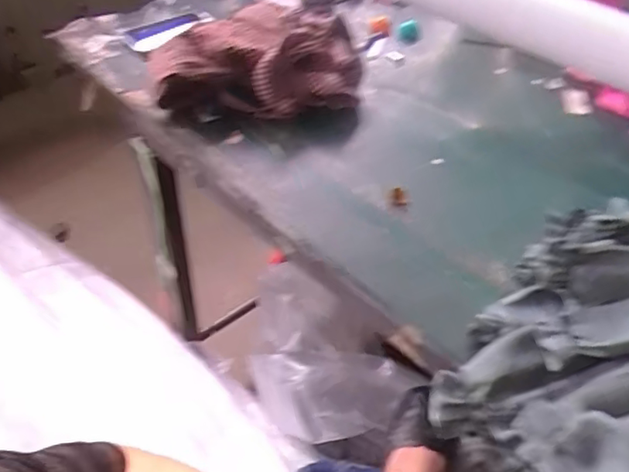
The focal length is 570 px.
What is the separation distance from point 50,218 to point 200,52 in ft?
4.49

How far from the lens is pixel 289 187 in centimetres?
67.2

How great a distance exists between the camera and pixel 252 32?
76.6 cm

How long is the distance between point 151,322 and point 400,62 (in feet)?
2.25

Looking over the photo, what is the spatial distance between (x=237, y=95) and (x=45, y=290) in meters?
0.71

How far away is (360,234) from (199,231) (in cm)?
118.3

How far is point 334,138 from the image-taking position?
764mm

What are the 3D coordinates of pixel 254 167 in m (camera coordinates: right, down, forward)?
(-0.071, -0.082, 0.690)

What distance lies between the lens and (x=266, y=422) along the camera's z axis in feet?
3.04

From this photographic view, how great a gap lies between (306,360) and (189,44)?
0.47 metres

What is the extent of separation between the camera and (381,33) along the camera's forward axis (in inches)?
38.40

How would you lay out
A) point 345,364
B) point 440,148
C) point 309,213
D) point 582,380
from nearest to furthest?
1. point 582,380
2. point 309,213
3. point 440,148
4. point 345,364

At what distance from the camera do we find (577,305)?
49.1 cm

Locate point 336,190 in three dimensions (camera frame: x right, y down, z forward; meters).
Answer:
(0.026, -0.053, 0.671)

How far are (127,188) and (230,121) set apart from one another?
3.767 ft

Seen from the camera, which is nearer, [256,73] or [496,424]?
[496,424]

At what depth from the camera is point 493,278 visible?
57.9 cm

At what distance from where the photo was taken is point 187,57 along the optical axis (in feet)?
2.44

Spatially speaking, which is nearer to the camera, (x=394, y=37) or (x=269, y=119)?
(x=269, y=119)

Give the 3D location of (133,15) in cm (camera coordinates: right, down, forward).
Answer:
(-30.8, -37.4, 98.1)

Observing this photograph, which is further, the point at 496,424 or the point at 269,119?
the point at 269,119

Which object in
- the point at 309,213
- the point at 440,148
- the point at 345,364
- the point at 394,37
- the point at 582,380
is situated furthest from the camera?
the point at 394,37

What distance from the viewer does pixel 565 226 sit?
0.57m
